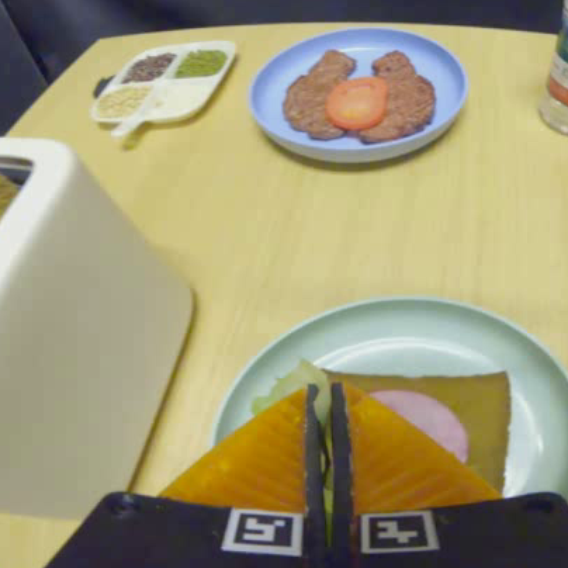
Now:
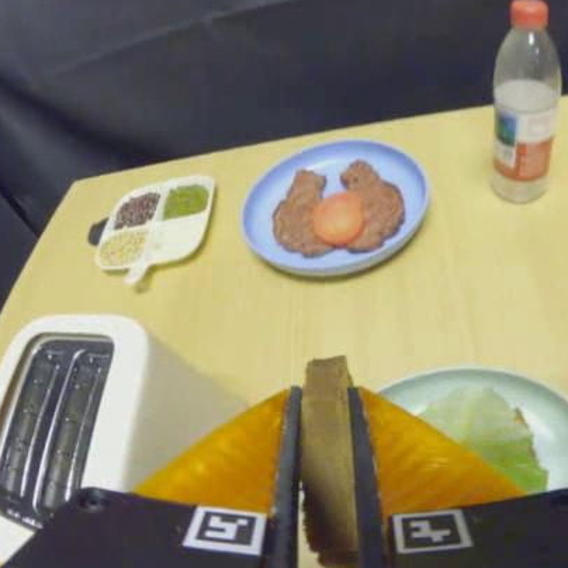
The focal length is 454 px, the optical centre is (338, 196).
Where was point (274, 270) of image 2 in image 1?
[273, 145]
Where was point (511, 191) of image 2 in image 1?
[559, 119]
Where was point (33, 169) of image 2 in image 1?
[62, 26]
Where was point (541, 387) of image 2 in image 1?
[540, 350]
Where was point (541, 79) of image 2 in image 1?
out of view
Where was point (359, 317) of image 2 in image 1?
[352, 214]
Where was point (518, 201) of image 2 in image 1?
[564, 132]
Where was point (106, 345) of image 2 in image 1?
[25, 171]
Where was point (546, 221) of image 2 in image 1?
out of view
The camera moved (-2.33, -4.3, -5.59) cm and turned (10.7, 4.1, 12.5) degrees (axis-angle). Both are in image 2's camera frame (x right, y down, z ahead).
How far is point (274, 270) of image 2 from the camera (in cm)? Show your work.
Same point in image 1: (273, 145)
Lens distortion: too large to triangulate
Depth: about 44.9 cm
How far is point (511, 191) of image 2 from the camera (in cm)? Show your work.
Same point in image 1: (559, 119)
Lens distortion: too large to triangulate
Depth: about 45.1 cm
